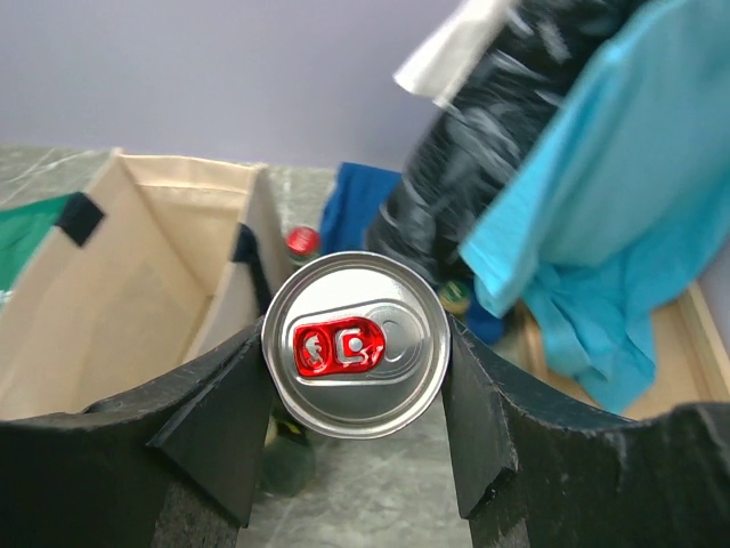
> If you stretched a string from the point at <321, 103> straight to the point at <154, 507>, how long would it be? Tell me briefly.
Roughly 66.0 cm in a straight line.
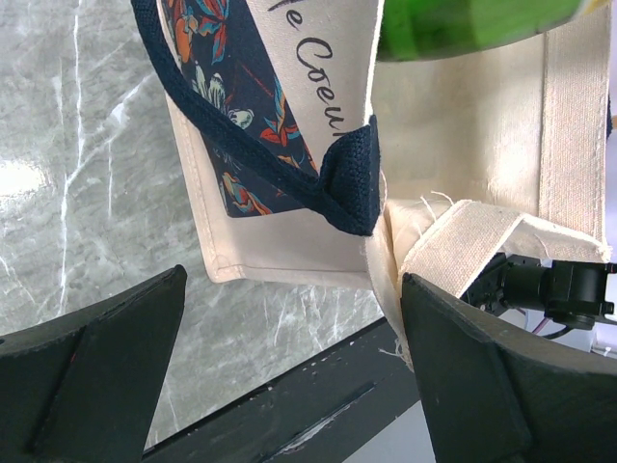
> If you stretched a string from the point at <600, 342> straight to the point at <574, 151>, how long would it be? Tell me briefly.
Roughly 71.0 cm in a straight line.
